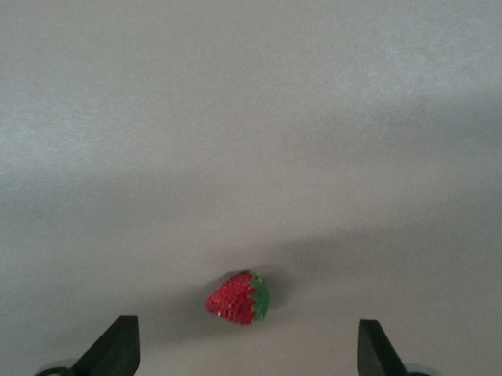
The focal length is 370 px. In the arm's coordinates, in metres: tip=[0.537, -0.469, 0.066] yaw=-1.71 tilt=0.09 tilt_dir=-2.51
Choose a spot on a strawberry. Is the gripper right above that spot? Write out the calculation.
Strawberry: pixel (238, 298)
Spot straight below the gripper: (249, 296)
Error right in the image ≈ -0.006 m
Error up in the image ≈ -0.001 m
Image right, in the arm's axes = (cos(yaw), sin(yaw)) = (cos(-1.71), sin(-1.71)) = (-0.139, -0.990)
Image up, in the arm's axes = (-sin(yaw), cos(yaw)) = (0.990, -0.139)
Move = error right · image right + error up · image up = -0.006 · (-0.139, -0.990) + (-0.001) · (0.990, -0.139) = (0.000, 0.006) m
Goal = tip + move = (0.537, -0.469) + (0.000, 0.006) = (0.537, -0.463) m
Distance to move = √(0.000² + 0.006²) = 0.006 m
Lined up (within 0.02 m)? 0.006 < 0.02, so yes
